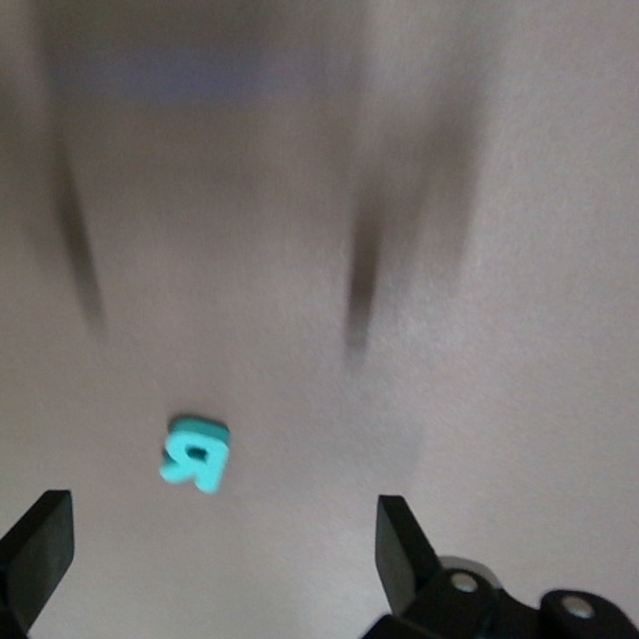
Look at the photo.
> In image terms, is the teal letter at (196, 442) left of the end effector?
Yes.
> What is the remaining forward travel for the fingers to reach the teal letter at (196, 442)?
Close to 5.0 centimeters.
